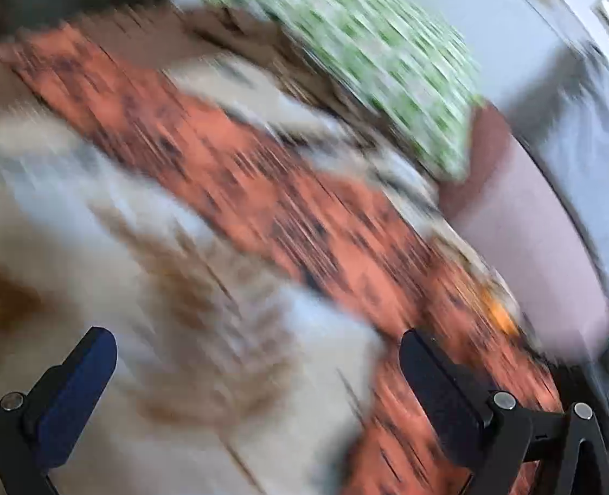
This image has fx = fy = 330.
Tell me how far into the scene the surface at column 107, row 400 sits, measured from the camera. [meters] About 0.128 meters.
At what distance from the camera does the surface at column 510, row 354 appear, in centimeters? About 41.2 centimeters.
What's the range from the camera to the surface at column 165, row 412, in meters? About 0.142 meters.
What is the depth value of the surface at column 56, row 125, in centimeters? About 18.2 centimeters.
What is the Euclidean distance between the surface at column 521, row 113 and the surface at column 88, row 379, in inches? About 37.5 inches.
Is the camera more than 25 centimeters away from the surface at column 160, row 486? No.
